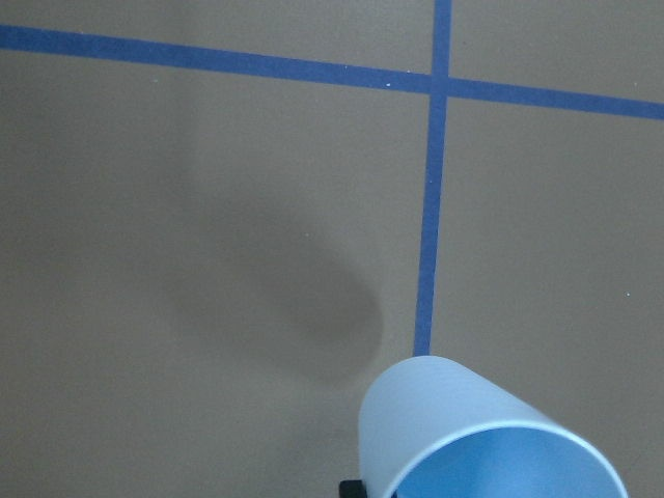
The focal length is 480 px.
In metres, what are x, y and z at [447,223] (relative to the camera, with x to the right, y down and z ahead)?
(0.064, -0.015, 0.265)

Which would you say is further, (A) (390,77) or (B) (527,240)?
(B) (527,240)

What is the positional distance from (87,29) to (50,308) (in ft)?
0.41

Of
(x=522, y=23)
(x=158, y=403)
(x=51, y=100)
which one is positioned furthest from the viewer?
(x=522, y=23)

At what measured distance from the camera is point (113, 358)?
0.23 m

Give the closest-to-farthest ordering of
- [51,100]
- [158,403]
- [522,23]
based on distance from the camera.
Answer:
[51,100] → [158,403] → [522,23]

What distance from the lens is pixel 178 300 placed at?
23.3cm

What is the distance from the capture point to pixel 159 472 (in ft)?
0.79

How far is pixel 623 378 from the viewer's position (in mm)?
310

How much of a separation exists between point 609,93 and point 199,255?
25.1cm

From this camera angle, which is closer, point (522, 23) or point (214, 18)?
point (214, 18)

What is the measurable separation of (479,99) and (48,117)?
212 mm

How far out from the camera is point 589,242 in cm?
29.1

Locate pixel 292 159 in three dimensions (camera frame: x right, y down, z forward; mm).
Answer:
(-20, -46, 239)

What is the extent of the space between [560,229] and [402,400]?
0.547 feet

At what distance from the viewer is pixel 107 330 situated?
226 mm

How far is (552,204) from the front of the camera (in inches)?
11.05

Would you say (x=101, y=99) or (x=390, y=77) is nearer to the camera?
(x=101, y=99)

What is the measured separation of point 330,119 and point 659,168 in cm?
21.2

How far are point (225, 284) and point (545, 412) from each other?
21.0 cm

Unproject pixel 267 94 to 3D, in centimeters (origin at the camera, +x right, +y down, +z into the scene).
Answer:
(-3.1, -7.5, 23.2)

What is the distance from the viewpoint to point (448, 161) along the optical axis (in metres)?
0.26

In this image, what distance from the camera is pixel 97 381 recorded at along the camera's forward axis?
22.8 centimetres
